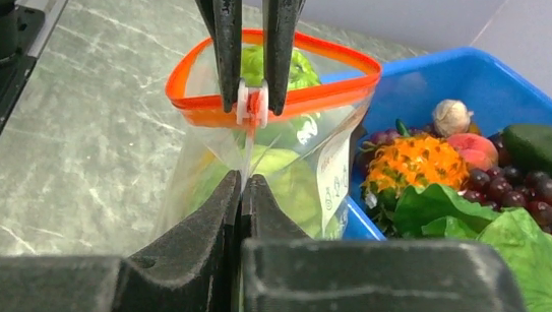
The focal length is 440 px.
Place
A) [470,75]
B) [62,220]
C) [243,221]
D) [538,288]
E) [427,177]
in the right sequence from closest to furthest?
[243,221], [538,288], [62,220], [427,177], [470,75]

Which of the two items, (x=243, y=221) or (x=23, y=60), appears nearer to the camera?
(x=243, y=221)

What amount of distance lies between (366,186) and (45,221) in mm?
294

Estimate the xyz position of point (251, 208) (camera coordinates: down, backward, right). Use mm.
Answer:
(13, -108, -6)

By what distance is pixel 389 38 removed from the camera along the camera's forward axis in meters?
0.832

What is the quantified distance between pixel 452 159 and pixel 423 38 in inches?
19.14

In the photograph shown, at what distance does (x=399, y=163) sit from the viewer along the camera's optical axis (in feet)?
1.389

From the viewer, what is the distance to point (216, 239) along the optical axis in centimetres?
8.9

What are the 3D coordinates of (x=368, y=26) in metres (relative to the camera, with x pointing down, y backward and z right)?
(-0.239, -0.806, 0.170)

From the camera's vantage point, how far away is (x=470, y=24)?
830 millimetres

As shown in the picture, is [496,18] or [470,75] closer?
[470,75]

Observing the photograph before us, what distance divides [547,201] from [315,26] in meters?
0.481

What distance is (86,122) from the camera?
0.445 metres

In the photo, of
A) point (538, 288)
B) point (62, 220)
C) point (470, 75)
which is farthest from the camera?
point (470, 75)

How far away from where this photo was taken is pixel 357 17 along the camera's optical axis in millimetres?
788

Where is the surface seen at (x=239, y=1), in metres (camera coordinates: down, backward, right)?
(-0.047, -0.131, -0.011)

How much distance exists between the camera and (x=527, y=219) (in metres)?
0.315

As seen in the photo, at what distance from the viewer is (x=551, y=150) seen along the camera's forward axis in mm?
424

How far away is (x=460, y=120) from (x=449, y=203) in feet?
0.833

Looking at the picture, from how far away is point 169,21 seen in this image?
615 millimetres

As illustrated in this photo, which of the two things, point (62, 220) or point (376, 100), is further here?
point (376, 100)

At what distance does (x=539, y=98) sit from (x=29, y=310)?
0.614 m

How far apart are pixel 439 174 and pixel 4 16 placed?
1.440 ft
